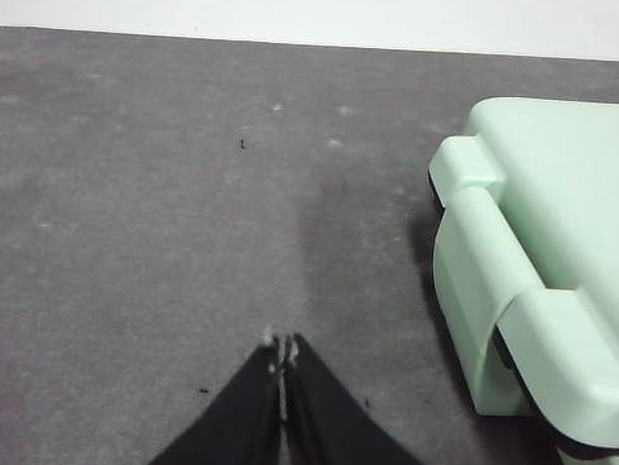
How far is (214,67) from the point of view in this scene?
59.1cm

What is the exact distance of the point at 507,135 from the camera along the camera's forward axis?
295mm

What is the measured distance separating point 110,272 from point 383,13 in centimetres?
48.6

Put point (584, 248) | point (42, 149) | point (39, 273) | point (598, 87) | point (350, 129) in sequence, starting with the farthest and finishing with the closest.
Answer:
point (598, 87)
point (350, 129)
point (42, 149)
point (39, 273)
point (584, 248)

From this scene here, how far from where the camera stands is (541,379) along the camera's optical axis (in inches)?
7.49

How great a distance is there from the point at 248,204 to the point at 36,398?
7.15 inches

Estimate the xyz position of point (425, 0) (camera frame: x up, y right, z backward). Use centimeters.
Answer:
(26.5, 13.2, -65.7)

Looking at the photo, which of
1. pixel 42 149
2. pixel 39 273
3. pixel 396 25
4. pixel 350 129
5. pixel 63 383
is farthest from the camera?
pixel 396 25

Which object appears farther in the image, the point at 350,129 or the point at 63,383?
the point at 350,129

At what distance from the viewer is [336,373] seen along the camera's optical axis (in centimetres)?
26.9

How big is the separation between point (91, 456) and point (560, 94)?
1.838ft

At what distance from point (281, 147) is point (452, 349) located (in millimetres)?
228

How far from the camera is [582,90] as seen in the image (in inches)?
24.22

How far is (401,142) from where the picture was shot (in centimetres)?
47.8

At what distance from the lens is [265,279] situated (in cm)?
31.8

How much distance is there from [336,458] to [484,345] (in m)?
0.168

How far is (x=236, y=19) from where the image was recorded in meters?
0.656

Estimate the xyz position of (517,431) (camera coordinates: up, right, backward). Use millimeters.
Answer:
(-84, 88, -251)

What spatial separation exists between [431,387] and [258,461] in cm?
19.4

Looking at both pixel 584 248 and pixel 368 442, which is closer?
pixel 368 442

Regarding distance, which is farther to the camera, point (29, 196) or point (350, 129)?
point (350, 129)

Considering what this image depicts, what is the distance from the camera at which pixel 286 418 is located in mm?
114

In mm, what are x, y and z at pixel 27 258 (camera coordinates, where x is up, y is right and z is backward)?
(-14, -157, -313)
